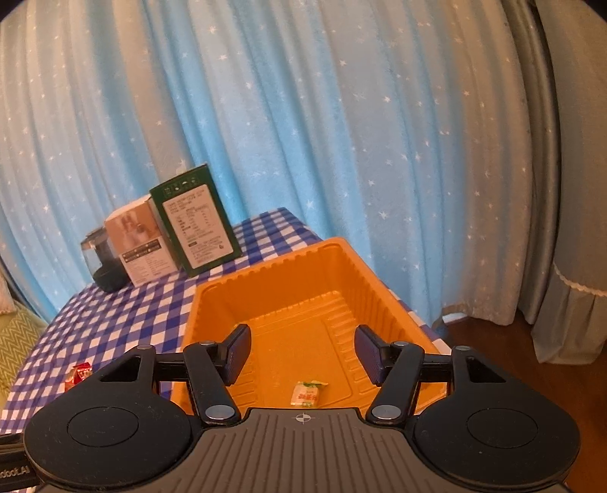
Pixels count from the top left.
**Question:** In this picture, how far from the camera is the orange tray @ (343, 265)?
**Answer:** 35.1 cm.

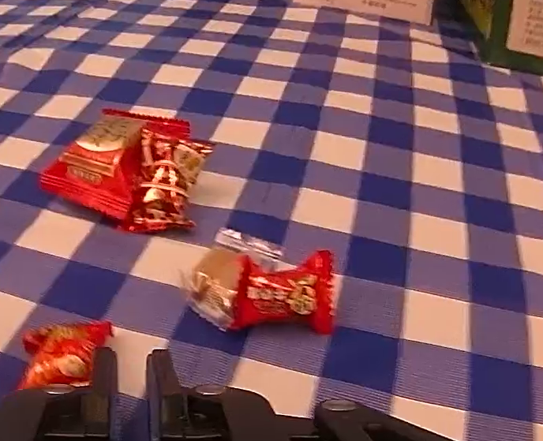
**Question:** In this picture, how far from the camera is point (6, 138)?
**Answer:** 30.8 cm.

